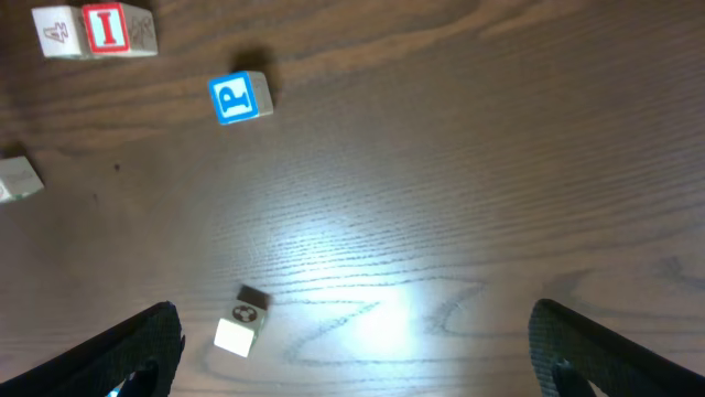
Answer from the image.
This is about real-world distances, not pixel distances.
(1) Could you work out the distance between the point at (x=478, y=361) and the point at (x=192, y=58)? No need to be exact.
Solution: 335 mm
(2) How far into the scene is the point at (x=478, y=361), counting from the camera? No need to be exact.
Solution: 304 mm
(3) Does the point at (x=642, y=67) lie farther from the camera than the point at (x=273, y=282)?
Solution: no
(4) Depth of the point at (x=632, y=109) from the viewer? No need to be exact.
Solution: 230 mm
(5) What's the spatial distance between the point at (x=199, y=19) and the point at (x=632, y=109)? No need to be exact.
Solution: 301 mm
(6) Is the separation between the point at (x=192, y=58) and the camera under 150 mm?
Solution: no
